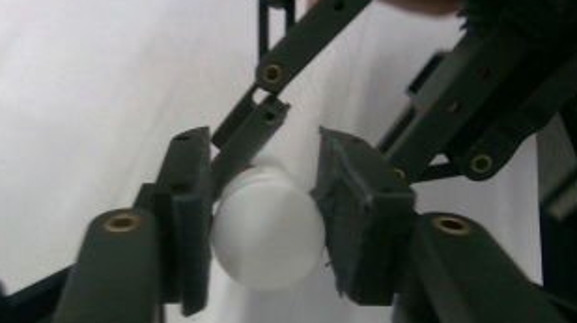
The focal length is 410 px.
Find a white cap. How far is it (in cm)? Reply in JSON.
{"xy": [266, 232], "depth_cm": 8.1}
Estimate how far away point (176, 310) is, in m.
0.171
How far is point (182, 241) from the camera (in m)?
0.074
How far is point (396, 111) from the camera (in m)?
0.229
